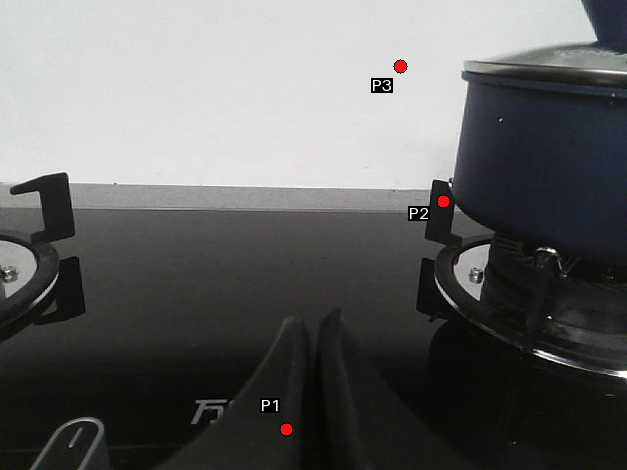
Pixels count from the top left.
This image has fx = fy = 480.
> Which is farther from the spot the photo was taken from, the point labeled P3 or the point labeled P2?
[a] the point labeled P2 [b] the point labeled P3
b
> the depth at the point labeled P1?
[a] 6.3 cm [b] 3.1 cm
a
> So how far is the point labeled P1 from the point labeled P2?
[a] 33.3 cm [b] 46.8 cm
a
